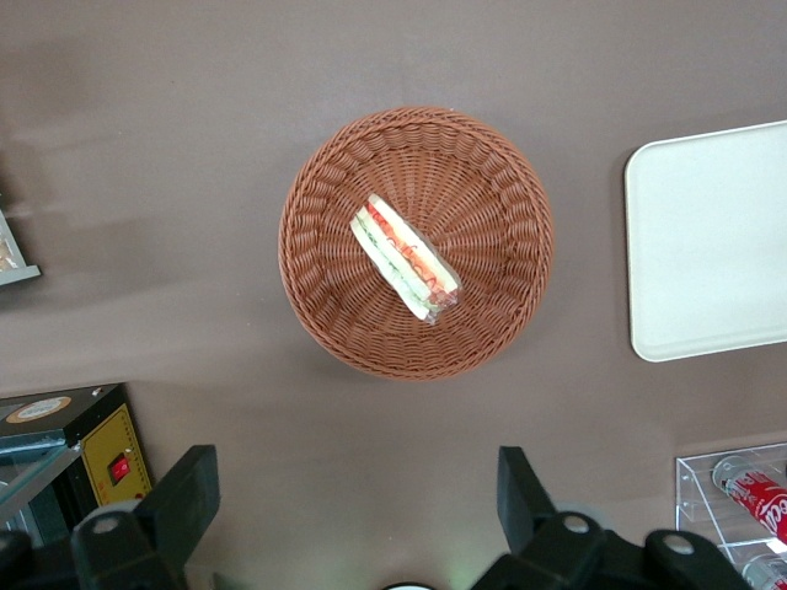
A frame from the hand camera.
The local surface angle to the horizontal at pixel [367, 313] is 1 degree.
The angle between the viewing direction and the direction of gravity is 14 degrees.
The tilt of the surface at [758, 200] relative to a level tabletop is 0 degrees.
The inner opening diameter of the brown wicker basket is 271 millimetres.
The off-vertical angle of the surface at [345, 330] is 31 degrees.
